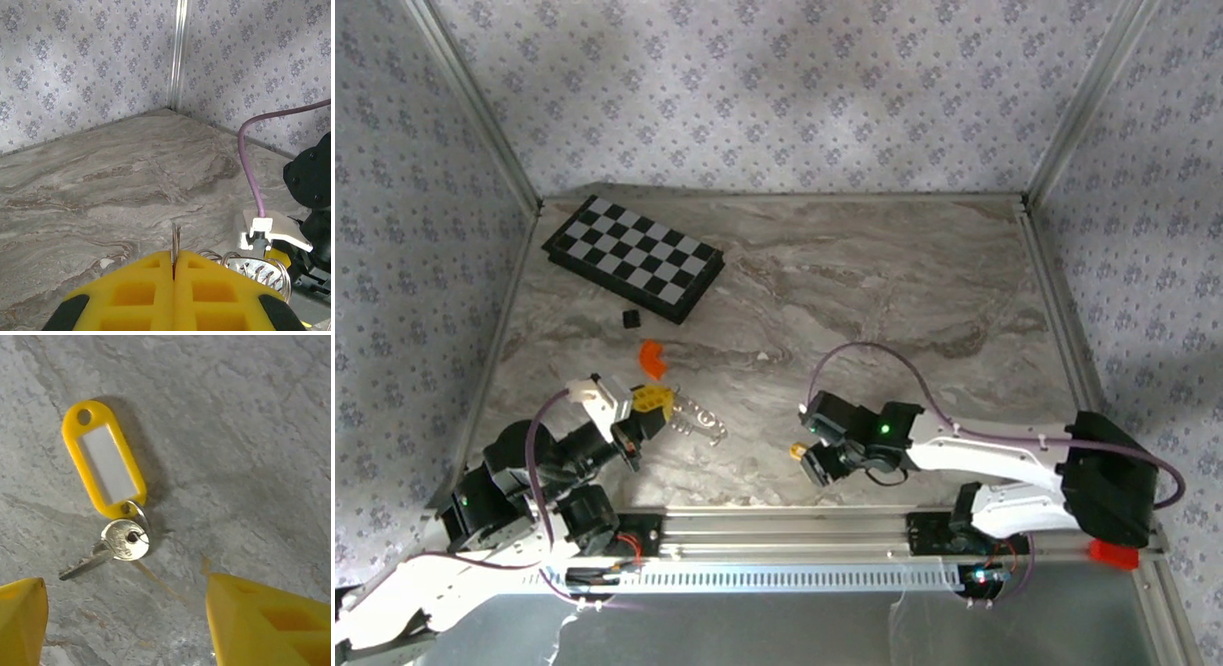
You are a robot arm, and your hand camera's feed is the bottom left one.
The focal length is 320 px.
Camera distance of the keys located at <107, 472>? 12.5 centimeters
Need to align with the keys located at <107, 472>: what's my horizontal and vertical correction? left by 0.7 centimeters and up by 1.8 centimeters
